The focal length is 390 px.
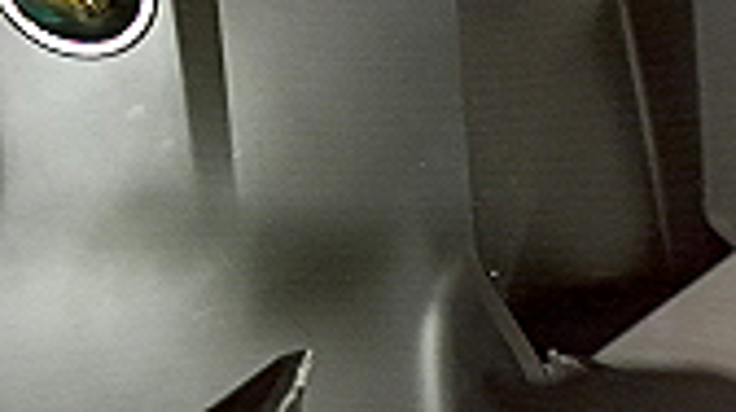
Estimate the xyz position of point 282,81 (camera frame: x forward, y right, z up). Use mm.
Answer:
(184, -37, 64)

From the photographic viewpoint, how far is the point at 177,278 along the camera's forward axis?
0.553 ft

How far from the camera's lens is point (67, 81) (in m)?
0.153

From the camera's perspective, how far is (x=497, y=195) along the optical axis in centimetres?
25.6

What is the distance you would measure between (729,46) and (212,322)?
373mm

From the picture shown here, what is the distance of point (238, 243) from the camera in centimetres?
17.7

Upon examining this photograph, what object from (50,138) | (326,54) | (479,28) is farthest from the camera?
(479,28)

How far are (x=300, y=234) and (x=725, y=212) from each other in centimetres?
30.1

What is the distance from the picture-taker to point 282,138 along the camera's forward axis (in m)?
0.183

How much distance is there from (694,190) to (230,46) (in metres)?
0.324

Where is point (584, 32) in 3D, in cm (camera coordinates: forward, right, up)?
(29.3, 16.7, 13.8)

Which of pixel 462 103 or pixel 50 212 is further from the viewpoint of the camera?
pixel 462 103

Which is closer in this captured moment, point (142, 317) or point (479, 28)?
point (142, 317)

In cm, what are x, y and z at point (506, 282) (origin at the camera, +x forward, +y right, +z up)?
(25.8, 9.4, -4.3)

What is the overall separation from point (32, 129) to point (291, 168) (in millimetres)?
100

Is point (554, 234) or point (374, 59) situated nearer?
point (374, 59)

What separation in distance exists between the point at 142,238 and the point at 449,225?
14.5 centimetres

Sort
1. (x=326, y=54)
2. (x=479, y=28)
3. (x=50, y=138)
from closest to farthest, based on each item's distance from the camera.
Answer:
(x=50, y=138)
(x=326, y=54)
(x=479, y=28)

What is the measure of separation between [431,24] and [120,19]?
145 mm

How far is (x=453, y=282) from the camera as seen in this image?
205mm

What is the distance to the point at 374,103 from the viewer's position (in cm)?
19.8

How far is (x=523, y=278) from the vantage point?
0.263 meters

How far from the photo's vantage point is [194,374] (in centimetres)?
17.1
